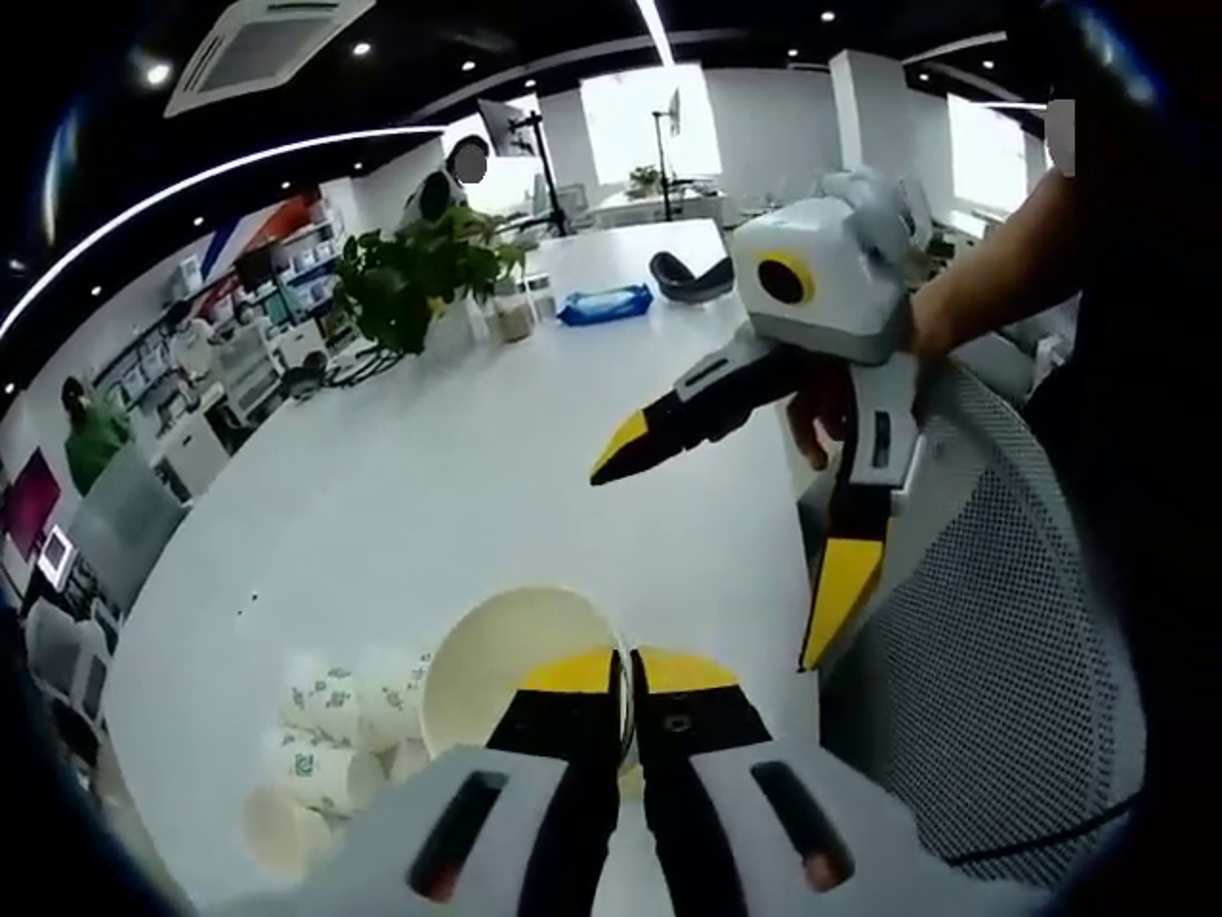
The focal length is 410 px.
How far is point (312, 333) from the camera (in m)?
2.257
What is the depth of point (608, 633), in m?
0.112
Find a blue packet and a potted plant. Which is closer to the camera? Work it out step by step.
Blue packet: pixel (631, 300), depth ≈ 70.2 cm
Potted plant: pixel (401, 281), depth ≈ 54.0 cm
Depths: 54.0 < 70.2
Closer: potted plant
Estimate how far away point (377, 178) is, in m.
4.316
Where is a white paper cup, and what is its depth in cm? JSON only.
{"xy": [527, 629], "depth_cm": 12.2}
